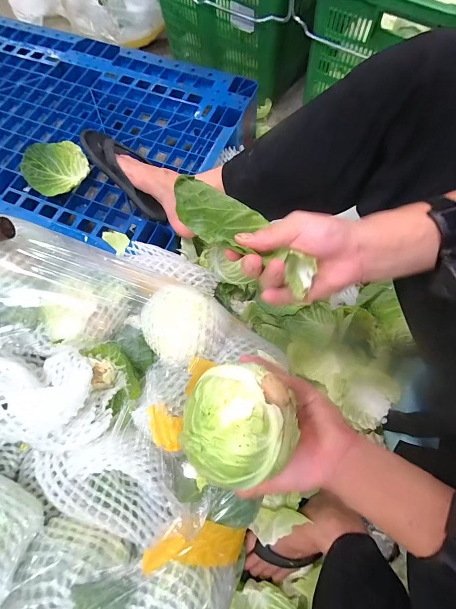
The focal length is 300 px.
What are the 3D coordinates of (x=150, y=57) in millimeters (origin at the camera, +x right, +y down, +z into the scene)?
(-220, -696, 834)

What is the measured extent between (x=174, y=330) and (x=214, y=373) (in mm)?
168

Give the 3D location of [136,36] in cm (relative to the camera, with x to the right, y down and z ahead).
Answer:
(-31.4, -92.2, 101.6)

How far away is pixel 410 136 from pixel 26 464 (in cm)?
65.8

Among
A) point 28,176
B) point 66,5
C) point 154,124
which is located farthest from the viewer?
point 66,5

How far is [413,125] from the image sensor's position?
1.157ft

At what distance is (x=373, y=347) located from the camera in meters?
0.58

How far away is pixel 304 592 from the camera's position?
20.29 inches

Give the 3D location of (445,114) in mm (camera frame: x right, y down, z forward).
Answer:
(249, -217, 338)

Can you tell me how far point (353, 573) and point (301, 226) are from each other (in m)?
0.51

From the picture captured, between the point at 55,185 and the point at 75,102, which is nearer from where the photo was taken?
the point at 55,185

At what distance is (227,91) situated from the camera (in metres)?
0.77

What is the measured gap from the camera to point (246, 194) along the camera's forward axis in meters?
0.51

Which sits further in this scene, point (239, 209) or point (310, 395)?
point (310, 395)

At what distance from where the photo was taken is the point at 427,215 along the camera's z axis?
27.7 centimetres

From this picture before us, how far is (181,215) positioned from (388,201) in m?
0.30

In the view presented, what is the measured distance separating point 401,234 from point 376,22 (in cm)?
58.3

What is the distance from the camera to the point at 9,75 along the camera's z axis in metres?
0.85

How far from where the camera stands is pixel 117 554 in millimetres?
354

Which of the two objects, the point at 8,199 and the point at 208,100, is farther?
the point at 208,100

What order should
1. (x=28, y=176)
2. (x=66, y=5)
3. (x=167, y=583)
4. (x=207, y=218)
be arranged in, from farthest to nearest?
(x=66, y=5) > (x=28, y=176) > (x=167, y=583) > (x=207, y=218)

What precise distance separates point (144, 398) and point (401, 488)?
0.32m

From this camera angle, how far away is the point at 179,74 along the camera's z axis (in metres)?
0.81
